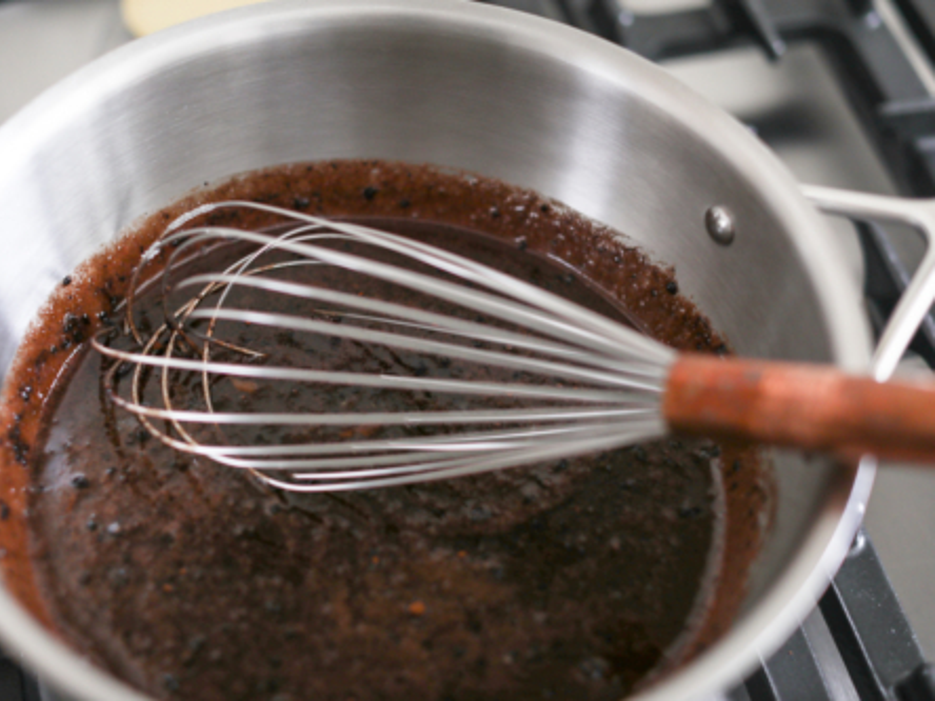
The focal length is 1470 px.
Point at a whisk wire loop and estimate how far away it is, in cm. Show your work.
Position in the image: (464, 329)
Edge pixels: (93, 337), (658, 392)
Span in the image = √((658 - 93)² + (392 - 337)²) = 568 px
Real span ≈ 14.5 cm
Distance from the camera = focal length · real span / span in the image = 1470 · 14.5 / 568 = 37.5 cm
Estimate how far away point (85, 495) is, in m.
0.37
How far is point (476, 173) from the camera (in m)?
0.42
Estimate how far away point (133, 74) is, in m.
0.37
